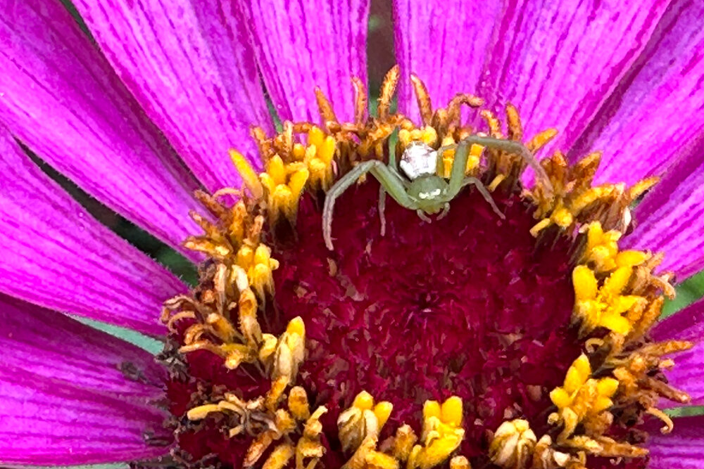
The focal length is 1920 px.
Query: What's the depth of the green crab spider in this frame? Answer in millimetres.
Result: 109 mm from the camera.
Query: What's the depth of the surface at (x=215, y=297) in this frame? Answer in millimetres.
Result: 108 mm from the camera.
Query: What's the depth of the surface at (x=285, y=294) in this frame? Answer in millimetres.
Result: 108 mm from the camera.
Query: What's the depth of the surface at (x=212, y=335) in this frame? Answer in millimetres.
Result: 108 mm from the camera.
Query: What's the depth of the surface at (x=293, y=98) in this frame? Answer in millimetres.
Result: 121 mm from the camera.
